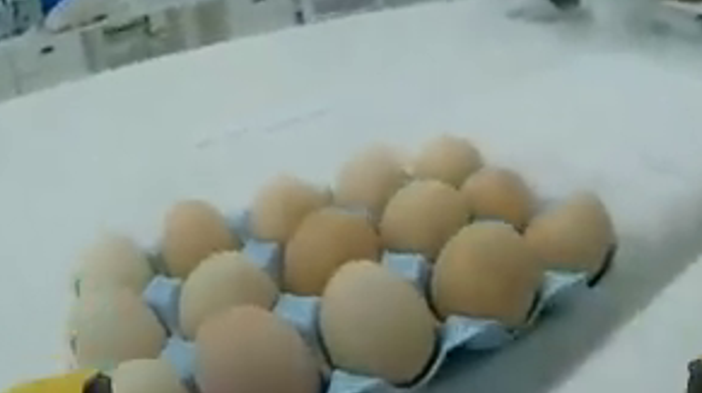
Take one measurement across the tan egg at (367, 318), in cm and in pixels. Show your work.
Real size ≈ 4.2 cm
Opposite edges: (322, 306), (436, 337)
Size in the image = √((436 - 322)² + (337 - 306)²) = 118 px
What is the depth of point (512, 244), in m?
0.185
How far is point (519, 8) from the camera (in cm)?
106.6
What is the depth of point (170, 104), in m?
0.625
